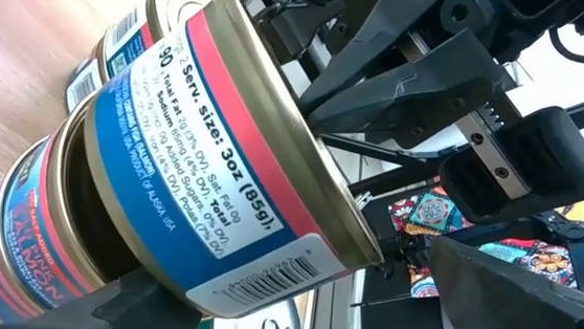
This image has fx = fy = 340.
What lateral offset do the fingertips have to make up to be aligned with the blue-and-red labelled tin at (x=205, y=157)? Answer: 28 millimeters left
